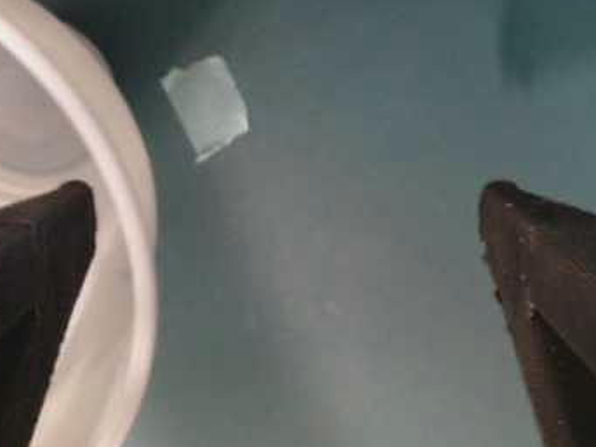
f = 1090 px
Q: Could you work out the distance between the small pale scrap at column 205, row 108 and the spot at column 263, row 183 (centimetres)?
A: about 1.7cm
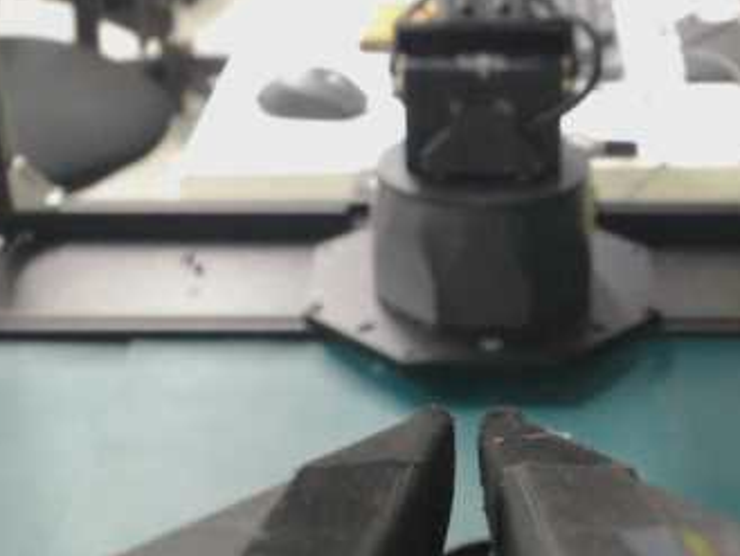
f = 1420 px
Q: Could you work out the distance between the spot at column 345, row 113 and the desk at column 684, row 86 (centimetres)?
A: about 36.0cm
